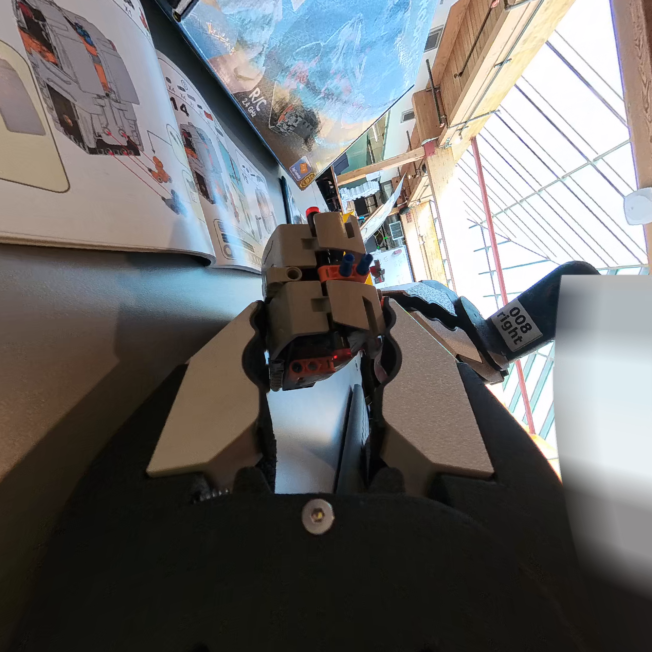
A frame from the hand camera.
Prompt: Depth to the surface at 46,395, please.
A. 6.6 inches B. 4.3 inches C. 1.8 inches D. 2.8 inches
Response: D. 2.8 inches

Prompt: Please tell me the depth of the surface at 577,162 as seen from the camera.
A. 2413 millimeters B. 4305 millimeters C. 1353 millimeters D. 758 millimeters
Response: B. 4305 millimeters

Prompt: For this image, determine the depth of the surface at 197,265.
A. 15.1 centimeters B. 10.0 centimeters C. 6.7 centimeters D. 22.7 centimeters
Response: A. 15.1 centimeters

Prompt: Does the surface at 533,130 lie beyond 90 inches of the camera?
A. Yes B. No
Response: A. Yes

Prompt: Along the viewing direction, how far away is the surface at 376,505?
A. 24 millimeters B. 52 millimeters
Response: B. 52 millimeters

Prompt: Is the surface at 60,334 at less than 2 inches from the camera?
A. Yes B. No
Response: B. No

